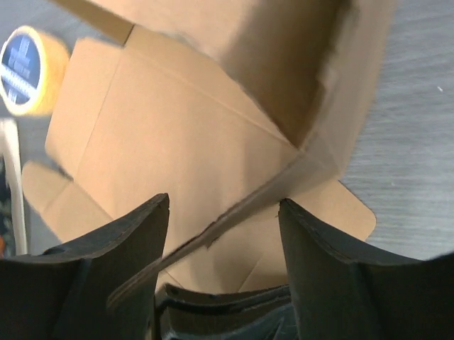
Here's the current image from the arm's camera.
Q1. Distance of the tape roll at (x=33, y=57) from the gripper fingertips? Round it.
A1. 13 inches

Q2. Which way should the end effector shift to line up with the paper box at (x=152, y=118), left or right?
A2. Left

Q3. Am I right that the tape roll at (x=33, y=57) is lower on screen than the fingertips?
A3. No

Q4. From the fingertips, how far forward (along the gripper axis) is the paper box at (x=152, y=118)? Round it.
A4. 6 inches

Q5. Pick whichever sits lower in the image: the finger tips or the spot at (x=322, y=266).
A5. The spot at (x=322, y=266)

